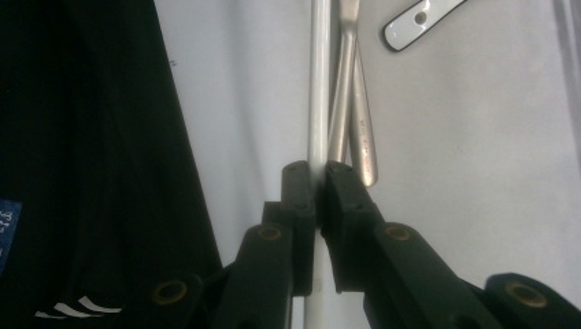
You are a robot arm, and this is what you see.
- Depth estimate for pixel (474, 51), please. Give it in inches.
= 7.1
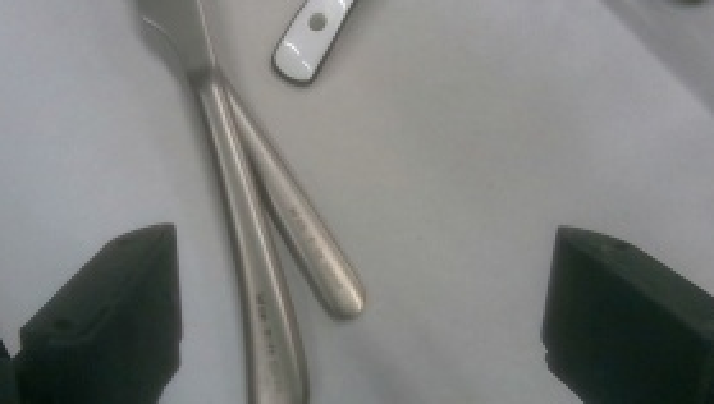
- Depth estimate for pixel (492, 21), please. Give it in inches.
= 8.2
